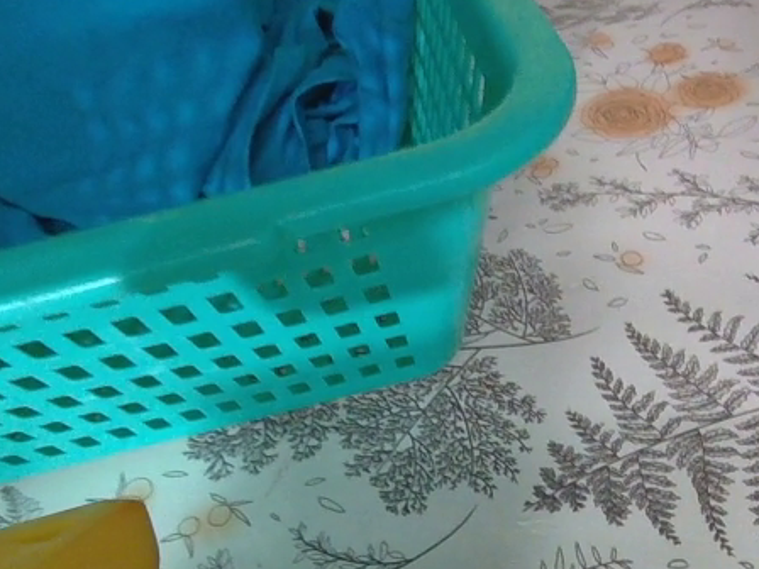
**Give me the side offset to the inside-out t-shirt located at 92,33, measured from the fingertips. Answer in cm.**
15.0 centimetres to the left

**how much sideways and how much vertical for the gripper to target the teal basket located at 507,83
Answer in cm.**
0.6 centimetres to the right; 5.0 centimetres up

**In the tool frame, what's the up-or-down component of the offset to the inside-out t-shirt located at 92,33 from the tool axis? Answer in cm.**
5.0 centimetres up

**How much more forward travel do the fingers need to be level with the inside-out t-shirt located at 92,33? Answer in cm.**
20.2 centimetres

